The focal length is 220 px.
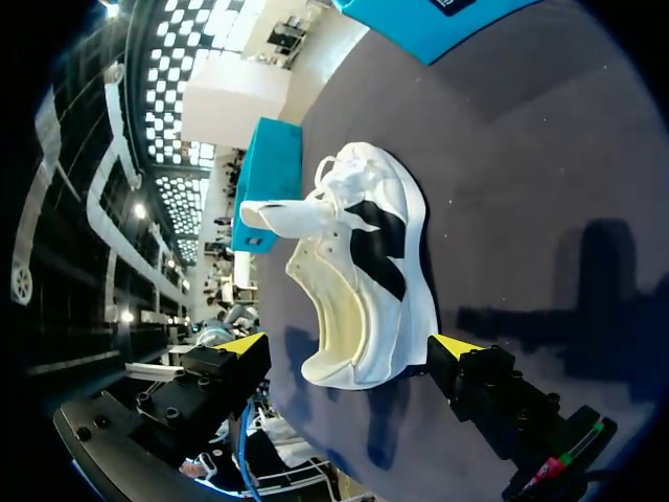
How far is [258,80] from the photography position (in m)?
3.802

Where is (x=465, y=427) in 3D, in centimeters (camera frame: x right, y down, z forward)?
(11.6, 17.0, 14.6)

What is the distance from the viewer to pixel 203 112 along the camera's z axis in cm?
371.2

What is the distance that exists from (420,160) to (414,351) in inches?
8.03

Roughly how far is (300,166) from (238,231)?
264mm

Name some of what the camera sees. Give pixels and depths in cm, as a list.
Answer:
- shoe [367,283]: 17.1 cm

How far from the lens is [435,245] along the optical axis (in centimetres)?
20.9

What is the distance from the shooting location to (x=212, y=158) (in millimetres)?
5939

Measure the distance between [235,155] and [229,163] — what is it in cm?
38.4

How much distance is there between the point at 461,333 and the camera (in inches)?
6.92

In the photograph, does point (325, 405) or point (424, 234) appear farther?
point (325, 405)

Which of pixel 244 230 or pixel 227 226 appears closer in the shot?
pixel 244 230

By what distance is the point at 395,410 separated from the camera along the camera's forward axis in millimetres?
227

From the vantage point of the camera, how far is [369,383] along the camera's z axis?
0.539ft

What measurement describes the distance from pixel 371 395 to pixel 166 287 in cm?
838.2

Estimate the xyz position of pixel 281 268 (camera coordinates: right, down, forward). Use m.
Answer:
(-0.197, 0.033, 0.624)

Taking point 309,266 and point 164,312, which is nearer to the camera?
point 309,266

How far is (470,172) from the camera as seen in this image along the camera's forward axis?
0.571 feet
